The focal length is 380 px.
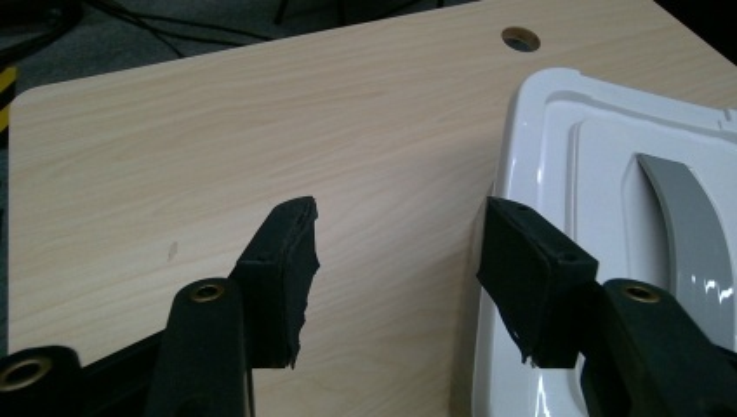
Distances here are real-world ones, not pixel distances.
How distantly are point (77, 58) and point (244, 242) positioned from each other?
4.516ft

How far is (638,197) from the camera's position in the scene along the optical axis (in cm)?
19.4

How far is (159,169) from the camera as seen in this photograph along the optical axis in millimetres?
328

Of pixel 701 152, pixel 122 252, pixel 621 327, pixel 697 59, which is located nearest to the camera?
pixel 621 327

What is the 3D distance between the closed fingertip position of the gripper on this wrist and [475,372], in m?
0.087

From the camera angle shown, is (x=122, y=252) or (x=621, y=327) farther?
(x=122, y=252)

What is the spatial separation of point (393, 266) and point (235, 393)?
261mm

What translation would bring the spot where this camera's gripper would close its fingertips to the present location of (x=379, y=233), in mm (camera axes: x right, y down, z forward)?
(0, 15, 204)

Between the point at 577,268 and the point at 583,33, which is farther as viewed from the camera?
the point at 583,33

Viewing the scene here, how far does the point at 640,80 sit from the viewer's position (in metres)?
0.456

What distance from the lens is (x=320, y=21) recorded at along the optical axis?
143.7 centimetres

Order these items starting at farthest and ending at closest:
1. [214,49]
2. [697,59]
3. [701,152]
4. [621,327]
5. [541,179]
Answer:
[214,49], [697,59], [701,152], [541,179], [621,327]

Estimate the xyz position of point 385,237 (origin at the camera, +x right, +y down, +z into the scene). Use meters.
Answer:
(0.015, 0.025, 0.315)

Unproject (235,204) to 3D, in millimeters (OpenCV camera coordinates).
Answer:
(-111, -3, 317)

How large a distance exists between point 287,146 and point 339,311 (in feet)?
0.529

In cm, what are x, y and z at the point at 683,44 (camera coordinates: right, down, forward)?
(42.9, -22.1, 50.5)

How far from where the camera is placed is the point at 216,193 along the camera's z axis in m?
0.321

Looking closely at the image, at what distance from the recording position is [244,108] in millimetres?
370

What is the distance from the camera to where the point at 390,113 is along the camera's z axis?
0.385 metres

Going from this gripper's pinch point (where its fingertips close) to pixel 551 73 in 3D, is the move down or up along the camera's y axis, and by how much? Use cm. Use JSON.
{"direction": "up", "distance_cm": 9.0}

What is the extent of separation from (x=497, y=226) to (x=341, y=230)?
0.228 m

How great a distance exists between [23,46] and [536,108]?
5.491 ft

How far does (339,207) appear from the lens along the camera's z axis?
1.068ft

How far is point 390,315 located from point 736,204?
0.697ft

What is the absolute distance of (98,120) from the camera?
348 millimetres

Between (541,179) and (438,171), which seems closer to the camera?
(541,179)

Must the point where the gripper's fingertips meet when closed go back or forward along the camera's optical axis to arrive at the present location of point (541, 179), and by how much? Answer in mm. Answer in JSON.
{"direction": "forward", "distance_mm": 78}
